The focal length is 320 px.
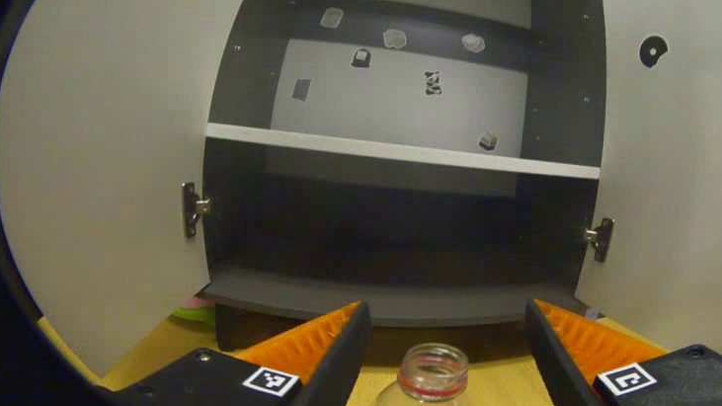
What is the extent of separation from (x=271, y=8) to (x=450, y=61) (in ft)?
1.097

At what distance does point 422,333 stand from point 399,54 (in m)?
0.524

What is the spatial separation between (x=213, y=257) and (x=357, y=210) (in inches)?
10.28

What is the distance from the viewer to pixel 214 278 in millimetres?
335

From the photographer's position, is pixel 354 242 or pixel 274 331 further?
pixel 354 242

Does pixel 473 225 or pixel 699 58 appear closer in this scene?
pixel 699 58

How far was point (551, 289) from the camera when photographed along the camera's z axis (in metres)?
0.336

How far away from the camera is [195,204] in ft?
0.907

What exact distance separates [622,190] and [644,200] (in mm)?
35

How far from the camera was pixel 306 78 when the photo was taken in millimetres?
519

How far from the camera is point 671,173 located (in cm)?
17.6

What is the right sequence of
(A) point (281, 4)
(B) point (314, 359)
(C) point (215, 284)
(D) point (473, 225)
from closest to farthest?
(B) point (314, 359) < (C) point (215, 284) < (A) point (281, 4) < (D) point (473, 225)

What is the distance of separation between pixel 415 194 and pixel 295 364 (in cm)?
44.2

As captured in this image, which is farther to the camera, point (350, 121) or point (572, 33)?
point (350, 121)

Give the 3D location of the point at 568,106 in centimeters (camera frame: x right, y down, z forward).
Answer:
(30.0, -15.7, 36.8)

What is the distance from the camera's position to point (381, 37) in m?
0.494

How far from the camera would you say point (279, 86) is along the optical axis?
52.4 cm

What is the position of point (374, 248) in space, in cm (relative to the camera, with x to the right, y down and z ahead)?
(1.9, 8.2, 49.7)

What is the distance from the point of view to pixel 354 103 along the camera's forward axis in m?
0.527

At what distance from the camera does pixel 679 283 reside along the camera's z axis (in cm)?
15.8

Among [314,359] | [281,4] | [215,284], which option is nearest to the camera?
[314,359]

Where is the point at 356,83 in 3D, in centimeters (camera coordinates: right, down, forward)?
(-1.7, -23.3, 51.8)

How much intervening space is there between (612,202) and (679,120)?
0.417 ft
